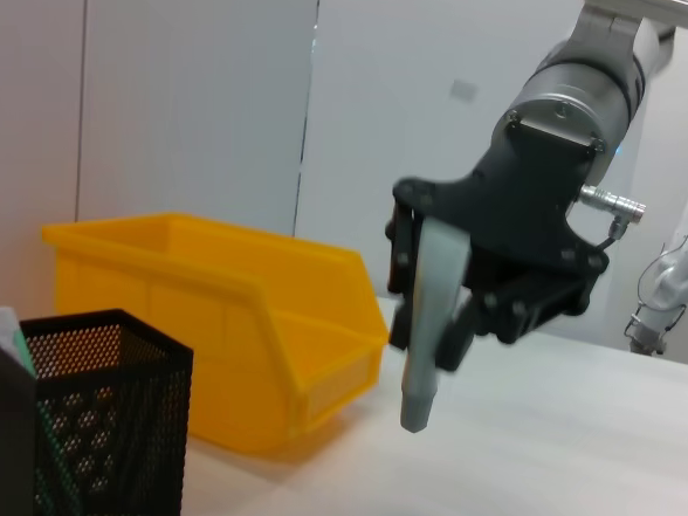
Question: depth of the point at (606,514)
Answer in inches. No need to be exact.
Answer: Approximately 18 inches

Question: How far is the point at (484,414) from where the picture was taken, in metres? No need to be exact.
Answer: Approximately 0.58 metres

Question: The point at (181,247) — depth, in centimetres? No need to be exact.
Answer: Approximately 60 centimetres

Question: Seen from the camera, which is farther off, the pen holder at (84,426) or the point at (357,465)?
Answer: The point at (357,465)

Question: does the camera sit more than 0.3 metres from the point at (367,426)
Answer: Yes

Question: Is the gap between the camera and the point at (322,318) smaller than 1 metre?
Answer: Yes

